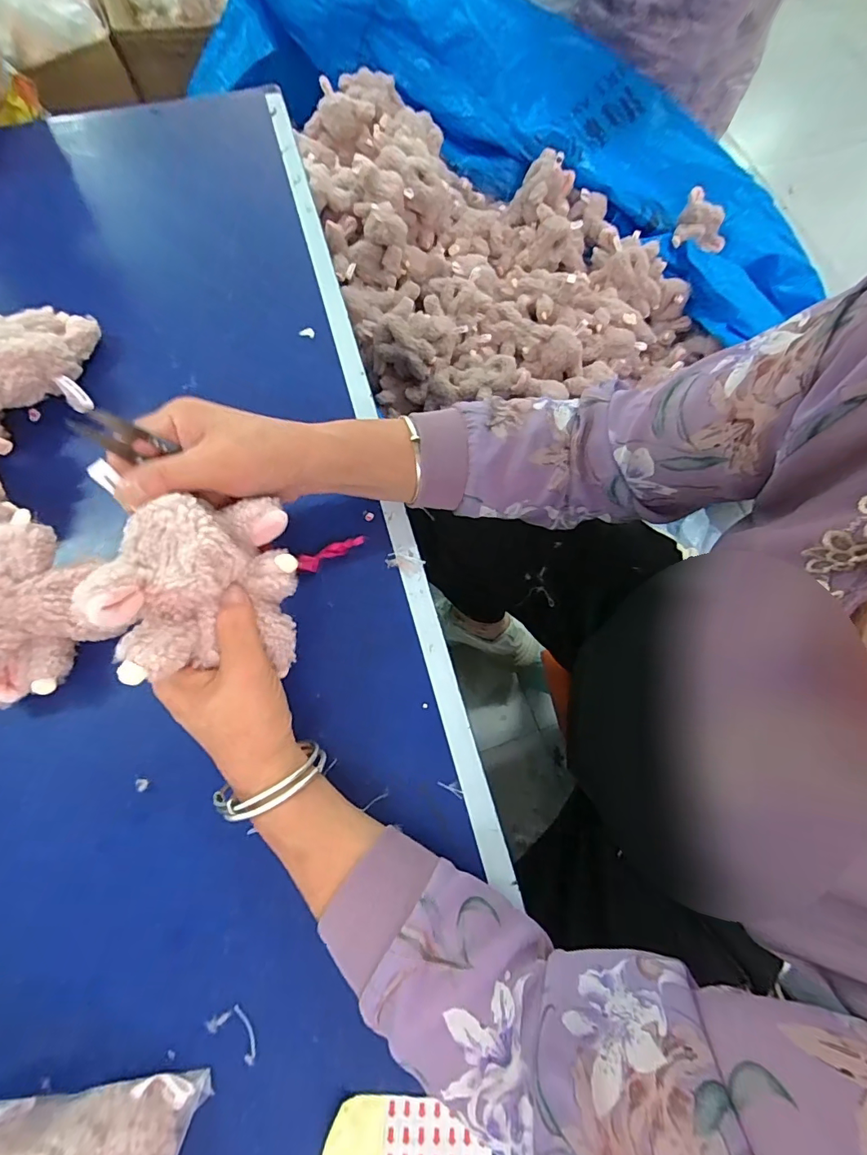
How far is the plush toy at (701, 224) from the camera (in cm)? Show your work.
Opposite edges: (699, 186), (699, 248)
Actual size ~ 13.3 cm
Size in the image = 248 - 186 = 62 px
Focal length ~ 470 px
Depth = focal length * actual size / size in the image = 470 * 13.3 / 62 = 100.8 cm
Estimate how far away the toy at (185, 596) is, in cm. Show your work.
Opposite edges: (73, 590), (296, 589)
Actual size ~ 13.2 cm
Size in the image = sqrt((296 - 73)**2 + (590 - 589)**2) = 223 px
Depth = focal length * actual size / size in the image = 470 * 13.2 / 223 = 27.8 cm
